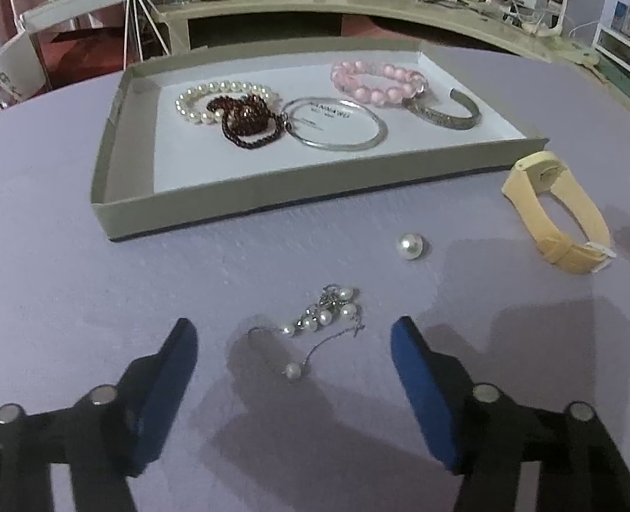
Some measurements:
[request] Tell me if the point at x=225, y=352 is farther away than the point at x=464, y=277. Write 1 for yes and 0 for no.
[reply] 0
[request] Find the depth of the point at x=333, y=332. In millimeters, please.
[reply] 146 mm
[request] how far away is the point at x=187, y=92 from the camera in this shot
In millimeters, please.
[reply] 253 mm
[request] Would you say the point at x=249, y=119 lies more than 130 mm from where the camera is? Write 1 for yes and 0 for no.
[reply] 1
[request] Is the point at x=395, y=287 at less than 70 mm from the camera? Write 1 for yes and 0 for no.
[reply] 0
